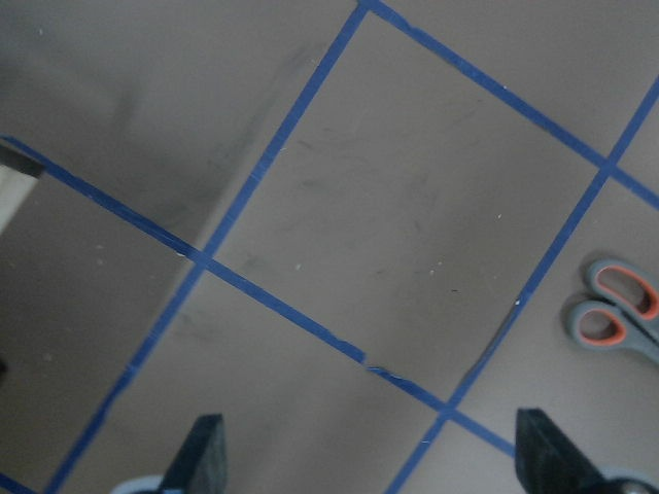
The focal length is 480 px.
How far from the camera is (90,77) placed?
35.3cm

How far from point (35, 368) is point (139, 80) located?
235 millimetres

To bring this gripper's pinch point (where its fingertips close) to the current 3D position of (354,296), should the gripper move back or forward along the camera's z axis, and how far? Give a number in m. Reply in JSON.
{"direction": "forward", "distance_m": 0.218}

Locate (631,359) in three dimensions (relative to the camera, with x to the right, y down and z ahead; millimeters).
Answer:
(251, 93, 397)

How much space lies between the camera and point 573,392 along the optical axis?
39.6cm

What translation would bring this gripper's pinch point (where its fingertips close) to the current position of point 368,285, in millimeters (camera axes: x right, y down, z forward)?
(17, -29, 218)

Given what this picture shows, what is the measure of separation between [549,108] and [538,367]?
20.9 centimetres

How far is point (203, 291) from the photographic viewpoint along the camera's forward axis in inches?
14.61

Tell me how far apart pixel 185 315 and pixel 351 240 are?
142 mm

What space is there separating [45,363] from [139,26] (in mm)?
266

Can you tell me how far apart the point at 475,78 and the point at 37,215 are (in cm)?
35.0

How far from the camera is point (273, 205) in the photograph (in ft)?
1.210

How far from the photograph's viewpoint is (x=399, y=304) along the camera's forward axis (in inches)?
15.00

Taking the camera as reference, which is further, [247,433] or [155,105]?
[247,433]

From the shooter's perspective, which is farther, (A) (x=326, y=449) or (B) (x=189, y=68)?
(A) (x=326, y=449)

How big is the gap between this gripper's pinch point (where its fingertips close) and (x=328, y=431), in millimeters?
244

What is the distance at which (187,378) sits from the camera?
1.234ft

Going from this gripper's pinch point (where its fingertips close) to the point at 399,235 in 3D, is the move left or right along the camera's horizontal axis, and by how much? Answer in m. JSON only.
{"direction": "right", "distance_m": 0.041}

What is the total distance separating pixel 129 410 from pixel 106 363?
41 mm

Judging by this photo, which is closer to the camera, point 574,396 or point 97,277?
point 97,277

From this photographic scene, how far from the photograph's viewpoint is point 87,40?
1.151 feet

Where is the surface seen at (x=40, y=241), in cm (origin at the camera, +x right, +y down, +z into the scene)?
(-22.0, -0.6, 36.1)

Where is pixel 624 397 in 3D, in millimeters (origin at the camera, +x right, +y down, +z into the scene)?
(247, 125, 399)

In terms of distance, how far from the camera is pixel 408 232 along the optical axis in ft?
1.236

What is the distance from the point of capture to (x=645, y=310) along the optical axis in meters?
0.395
